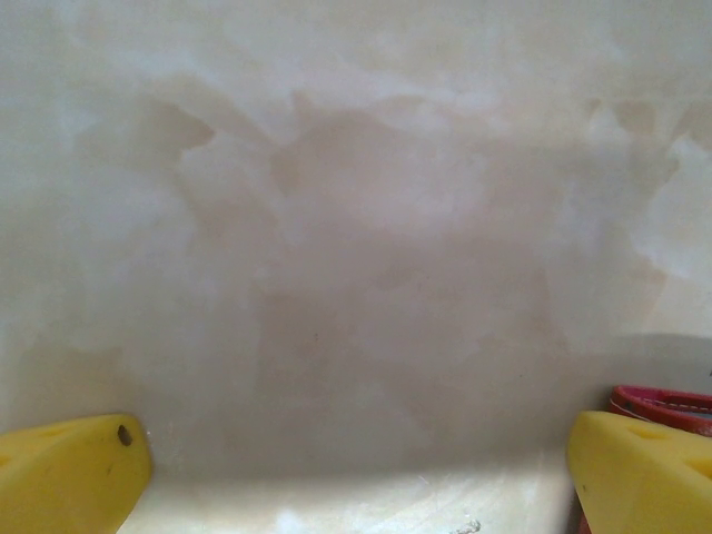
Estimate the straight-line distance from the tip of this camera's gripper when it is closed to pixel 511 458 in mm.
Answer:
35

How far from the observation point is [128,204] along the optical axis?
0.245 ft

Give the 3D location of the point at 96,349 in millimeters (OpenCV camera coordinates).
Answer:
(-45, 14, 78)

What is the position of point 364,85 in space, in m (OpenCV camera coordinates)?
(0.003, -0.033, 0.077)

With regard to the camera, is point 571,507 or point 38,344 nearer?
point 38,344

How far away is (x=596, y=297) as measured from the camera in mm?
92

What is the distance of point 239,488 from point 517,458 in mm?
60

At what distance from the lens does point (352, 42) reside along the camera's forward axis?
76mm

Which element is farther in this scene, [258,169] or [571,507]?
[571,507]

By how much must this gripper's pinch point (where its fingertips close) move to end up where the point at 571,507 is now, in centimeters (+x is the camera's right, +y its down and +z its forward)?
(5.0, 2.0, 0.6)

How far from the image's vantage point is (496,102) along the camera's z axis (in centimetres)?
8.1

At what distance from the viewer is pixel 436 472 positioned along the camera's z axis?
0.304 ft

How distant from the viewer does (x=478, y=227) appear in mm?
85

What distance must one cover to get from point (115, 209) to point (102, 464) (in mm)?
43

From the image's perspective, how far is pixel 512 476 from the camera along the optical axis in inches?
3.78

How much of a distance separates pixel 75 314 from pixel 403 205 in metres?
0.062

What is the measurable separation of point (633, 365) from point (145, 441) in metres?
0.103

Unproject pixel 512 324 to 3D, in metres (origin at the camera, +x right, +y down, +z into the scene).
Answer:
(0.034, 0.011, 0.090)

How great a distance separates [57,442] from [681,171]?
0.416 ft

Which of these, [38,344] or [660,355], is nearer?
[38,344]

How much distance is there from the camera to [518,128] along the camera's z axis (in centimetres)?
8.3

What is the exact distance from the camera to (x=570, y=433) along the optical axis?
0.318 feet

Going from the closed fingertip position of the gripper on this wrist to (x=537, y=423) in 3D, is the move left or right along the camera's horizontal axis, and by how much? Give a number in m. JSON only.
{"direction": "right", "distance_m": 0.040}

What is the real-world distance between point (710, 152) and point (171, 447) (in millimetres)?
124

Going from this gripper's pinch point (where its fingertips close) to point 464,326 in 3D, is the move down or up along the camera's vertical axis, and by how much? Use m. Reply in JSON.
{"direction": "up", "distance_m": 0.023}
